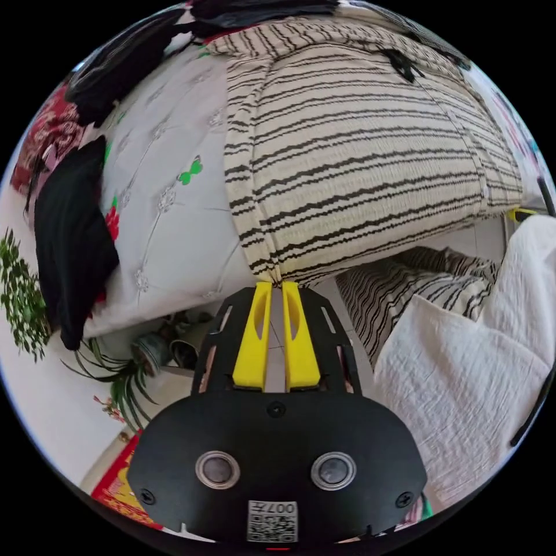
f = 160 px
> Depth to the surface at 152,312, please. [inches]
It's roughly 9.1 in from the lens.
